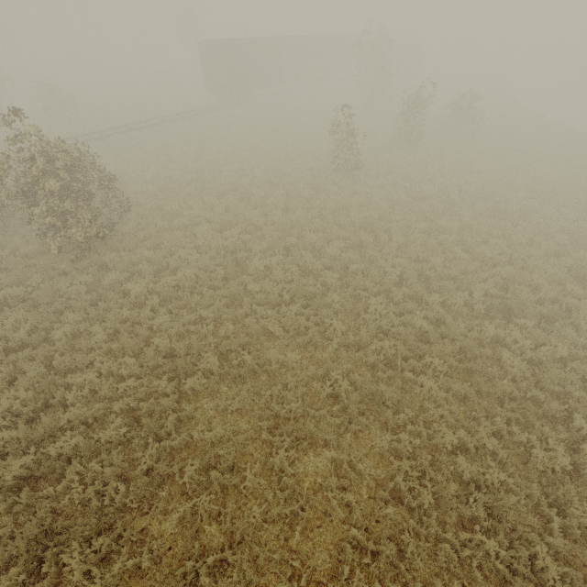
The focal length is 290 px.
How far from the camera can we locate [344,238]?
40.5 ft

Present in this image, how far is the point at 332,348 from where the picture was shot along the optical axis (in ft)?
26.7

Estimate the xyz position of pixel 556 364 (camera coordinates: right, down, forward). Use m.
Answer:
(6.80, 1.84, 7.59)

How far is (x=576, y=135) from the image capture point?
2280 centimetres

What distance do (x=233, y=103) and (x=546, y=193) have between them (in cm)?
2688

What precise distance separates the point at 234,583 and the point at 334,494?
2124mm

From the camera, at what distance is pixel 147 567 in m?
5.00

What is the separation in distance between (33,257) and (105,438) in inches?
355

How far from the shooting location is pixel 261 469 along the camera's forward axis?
6.11 meters

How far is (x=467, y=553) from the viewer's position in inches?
194

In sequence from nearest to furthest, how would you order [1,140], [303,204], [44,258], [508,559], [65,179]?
[508,559]
[65,179]
[44,258]
[303,204]
[1,140]

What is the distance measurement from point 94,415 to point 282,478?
447 centimetres

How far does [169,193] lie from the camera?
14.9 metres

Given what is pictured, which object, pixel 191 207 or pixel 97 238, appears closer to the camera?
pixel 97 238

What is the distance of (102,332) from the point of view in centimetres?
842

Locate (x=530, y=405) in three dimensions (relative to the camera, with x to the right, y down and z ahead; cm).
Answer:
(567, 269, 702)

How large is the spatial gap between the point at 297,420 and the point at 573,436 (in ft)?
20.2

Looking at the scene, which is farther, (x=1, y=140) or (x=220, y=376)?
(x=1, y=140)

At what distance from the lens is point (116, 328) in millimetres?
8672

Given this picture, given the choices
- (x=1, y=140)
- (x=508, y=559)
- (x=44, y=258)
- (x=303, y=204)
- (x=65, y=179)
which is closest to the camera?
(x=508, y=559)

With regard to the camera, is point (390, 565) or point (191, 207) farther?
point (191, 207)
